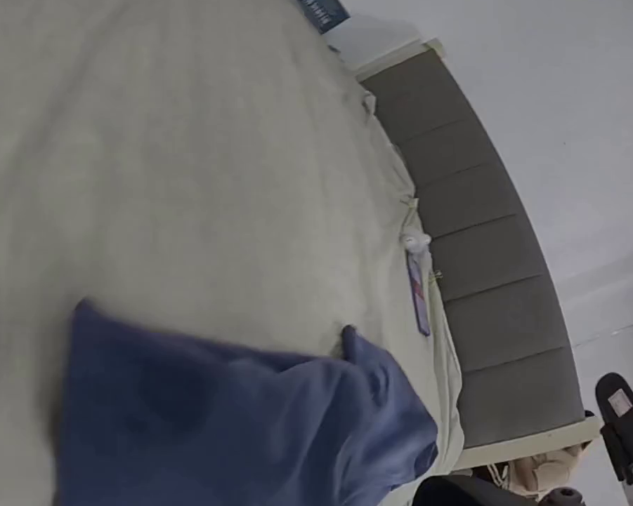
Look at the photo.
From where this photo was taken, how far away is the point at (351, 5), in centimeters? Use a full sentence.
The distance from the camera to the point at (351, 5) is 110.1cm.
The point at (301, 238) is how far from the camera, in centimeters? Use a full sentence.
Looking through the camera, the point at (301, 238) is about 36.8cm away.
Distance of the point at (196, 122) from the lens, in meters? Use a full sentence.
The range from the camera to the point at (196, 122) is 0.268m.
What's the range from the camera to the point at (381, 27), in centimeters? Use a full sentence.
From where the picture was taken, the point at (381, 27) is about 119.4cm away.
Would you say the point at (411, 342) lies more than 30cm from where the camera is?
yes
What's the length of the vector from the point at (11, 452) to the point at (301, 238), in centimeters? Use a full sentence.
The 3D distance between the point at (11, 452) and the point at (301, 238) comes to 30.0cm.
